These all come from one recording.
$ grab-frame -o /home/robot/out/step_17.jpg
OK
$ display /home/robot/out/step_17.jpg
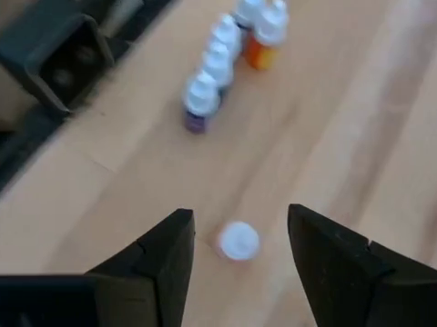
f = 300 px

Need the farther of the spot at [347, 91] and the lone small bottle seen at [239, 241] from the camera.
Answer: The spot at [347, 91].
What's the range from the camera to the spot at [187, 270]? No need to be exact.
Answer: 9 centimeters.
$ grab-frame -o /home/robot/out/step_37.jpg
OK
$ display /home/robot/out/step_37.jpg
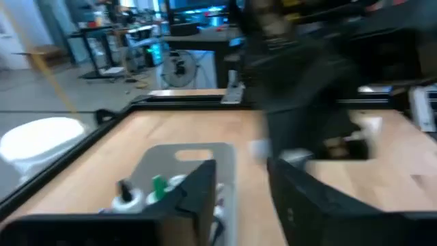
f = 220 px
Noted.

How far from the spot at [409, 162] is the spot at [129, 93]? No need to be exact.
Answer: 369 centimeters.
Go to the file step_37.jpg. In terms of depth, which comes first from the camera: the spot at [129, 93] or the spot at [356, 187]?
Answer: The spot at [356, 187].
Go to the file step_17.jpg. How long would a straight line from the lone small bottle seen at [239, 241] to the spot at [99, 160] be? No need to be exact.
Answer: 9 centimeters.
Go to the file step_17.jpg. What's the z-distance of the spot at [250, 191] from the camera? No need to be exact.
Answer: 18 centimeters.
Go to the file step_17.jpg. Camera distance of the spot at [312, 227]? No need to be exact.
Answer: 9 centimeters.
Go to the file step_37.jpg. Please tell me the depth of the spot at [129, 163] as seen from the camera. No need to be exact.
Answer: 45 centimeters.
